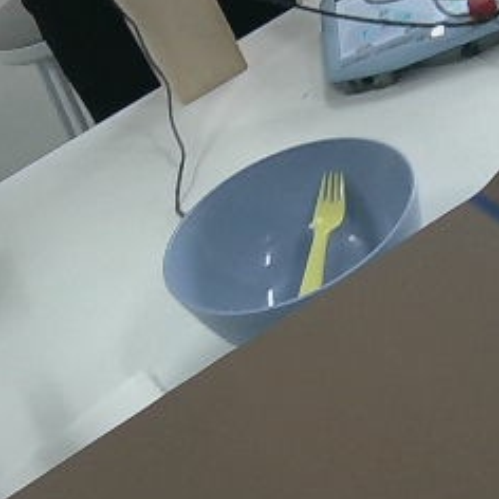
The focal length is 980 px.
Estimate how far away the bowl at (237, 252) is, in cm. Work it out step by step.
Real size: about 19.1 cm
Edge pixels: (177, 299), (398, 154)
Size in the image = sqrt((398 - 177)^2 + (299 - 154)^2) = 264 px
Distance = focal length * real size / size in the image = 980 * 19.1 / 264 = 70.9 cm
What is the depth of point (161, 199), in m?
1.00
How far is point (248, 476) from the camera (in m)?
0.52
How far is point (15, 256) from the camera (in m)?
1.03
